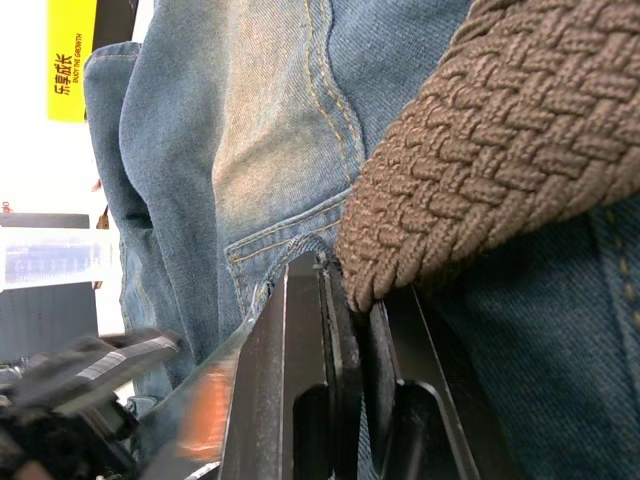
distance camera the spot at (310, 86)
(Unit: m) 0.116 metres
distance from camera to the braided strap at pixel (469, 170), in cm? 6.0 centimetres
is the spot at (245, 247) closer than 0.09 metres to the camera no
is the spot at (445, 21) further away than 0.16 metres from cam no
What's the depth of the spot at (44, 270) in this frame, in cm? 48.0 centimetres
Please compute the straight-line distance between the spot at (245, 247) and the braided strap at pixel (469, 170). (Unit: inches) 4.1 inches
